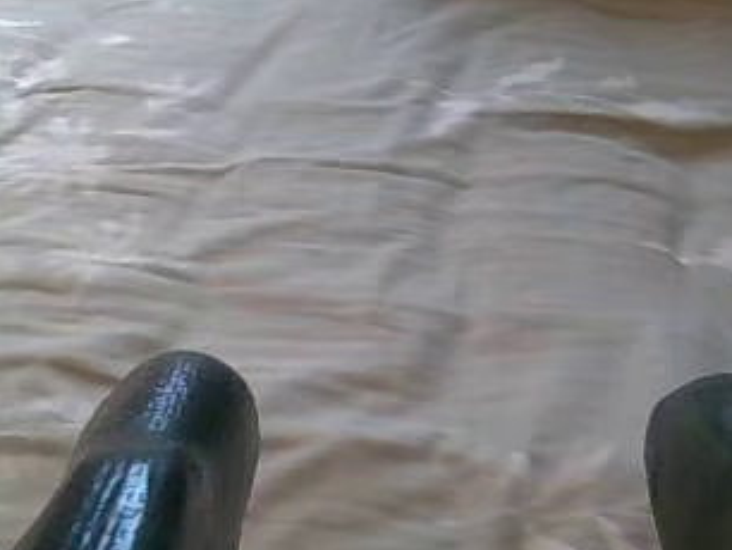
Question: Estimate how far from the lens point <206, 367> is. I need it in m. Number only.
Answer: 0.100

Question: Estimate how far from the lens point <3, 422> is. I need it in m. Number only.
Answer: 0.431

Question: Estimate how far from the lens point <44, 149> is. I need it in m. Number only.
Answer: 0.618

